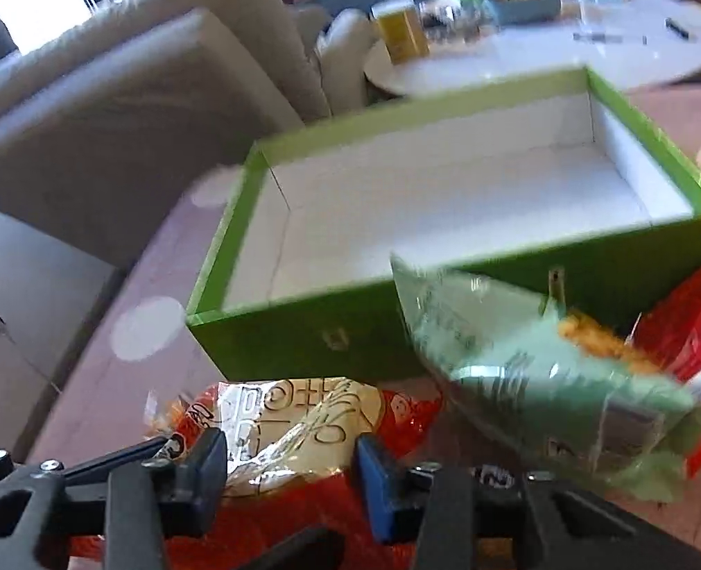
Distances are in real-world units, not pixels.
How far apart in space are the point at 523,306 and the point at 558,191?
20.7 centimetres

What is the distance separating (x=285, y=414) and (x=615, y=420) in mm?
97

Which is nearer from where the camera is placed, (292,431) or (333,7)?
(292,431)

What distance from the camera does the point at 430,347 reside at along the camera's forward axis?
0.608ft

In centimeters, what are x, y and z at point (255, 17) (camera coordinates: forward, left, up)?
(61.1, 11.6, 35.7)

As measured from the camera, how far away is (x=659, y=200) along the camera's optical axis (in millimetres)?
272

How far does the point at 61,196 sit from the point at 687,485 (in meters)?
0.859

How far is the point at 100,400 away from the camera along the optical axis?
0.342 meters

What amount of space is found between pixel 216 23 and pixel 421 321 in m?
0.508

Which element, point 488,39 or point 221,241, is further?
point 488,39

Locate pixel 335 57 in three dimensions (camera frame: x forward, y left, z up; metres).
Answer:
(0.885, 0.018, 0.418)

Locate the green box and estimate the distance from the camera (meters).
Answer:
[376,333], 0.246 meters

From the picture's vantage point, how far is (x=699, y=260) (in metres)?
0.202

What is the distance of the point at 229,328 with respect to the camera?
0.819ft

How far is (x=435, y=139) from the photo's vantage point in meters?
0.392

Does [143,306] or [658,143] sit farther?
[143,306]

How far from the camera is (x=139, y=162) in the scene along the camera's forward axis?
0.678 metres

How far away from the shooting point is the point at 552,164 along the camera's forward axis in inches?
14.68
